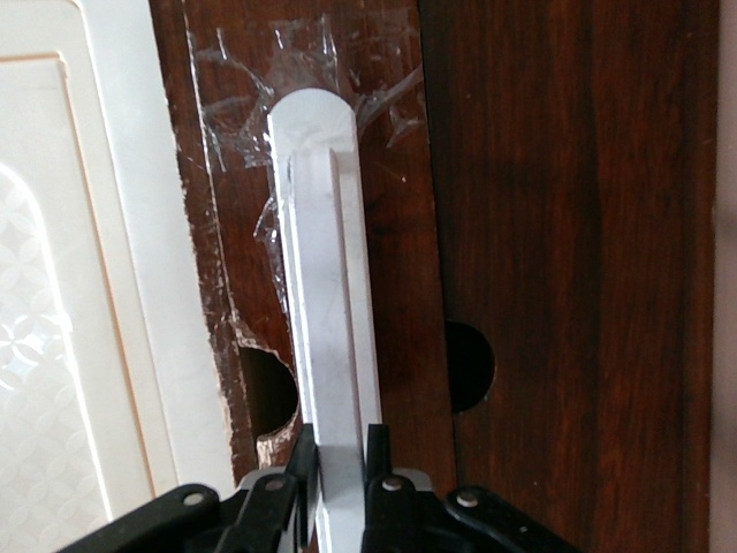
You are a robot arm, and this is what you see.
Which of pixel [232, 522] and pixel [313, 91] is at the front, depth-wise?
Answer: Pixel [232, 522]
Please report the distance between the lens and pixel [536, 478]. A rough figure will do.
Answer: 195 mm
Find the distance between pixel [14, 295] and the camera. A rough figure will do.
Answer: 186 mm
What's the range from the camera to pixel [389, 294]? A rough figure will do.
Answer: 174 mm
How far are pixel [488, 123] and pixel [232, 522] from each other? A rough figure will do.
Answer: 152 mm
